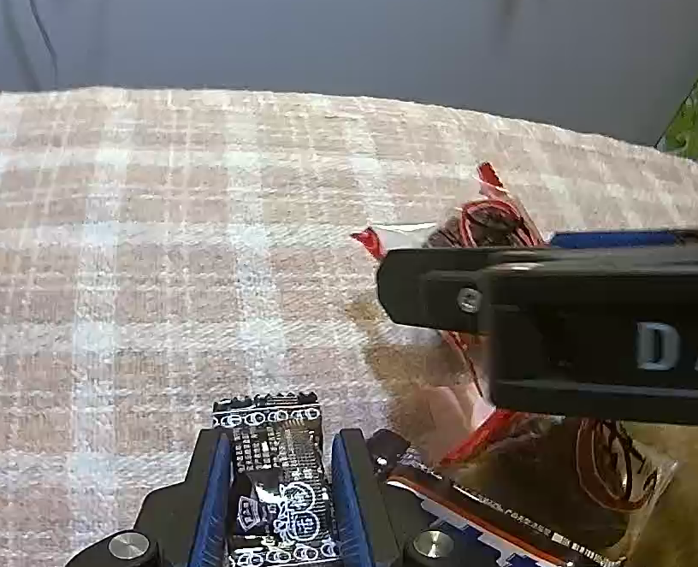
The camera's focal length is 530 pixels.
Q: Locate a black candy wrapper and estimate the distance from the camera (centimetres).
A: [279, 493], 10.6 cm
